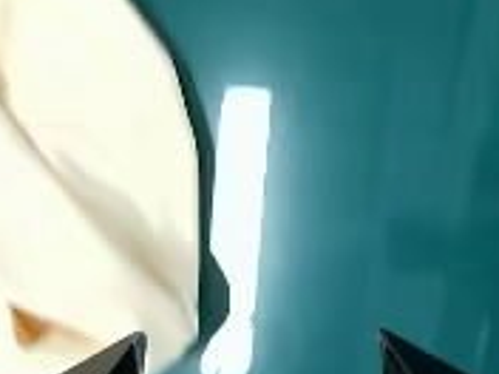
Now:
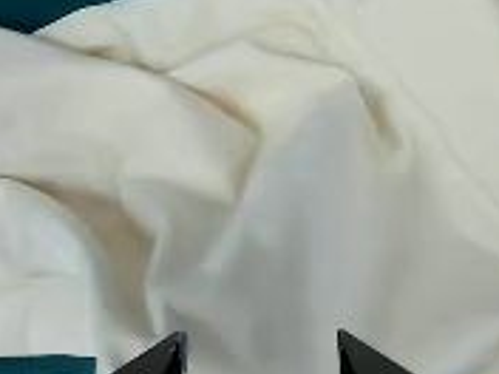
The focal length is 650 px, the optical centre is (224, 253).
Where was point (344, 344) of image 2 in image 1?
on the gripper
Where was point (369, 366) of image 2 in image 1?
on the gripper
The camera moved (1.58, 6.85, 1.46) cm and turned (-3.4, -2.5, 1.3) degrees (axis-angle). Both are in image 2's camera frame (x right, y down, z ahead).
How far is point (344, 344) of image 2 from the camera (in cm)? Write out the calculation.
Match in image 1: it moves with the camera, so can't triangulate
Estimated depth: about 15.6 cm
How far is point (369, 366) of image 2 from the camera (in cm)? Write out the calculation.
Match in image 1: it moves with the camera, so can't triangulate
Estimated depth: about 14.0 cm
